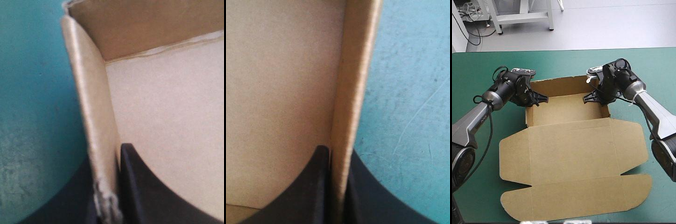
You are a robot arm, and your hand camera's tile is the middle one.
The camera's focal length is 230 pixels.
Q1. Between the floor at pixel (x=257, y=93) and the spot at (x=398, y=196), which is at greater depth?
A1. spot at (x=398, y=196)

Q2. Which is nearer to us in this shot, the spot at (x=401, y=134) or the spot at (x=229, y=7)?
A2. spot at (x=229, y=7)

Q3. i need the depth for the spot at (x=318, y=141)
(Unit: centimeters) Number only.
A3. 17.0

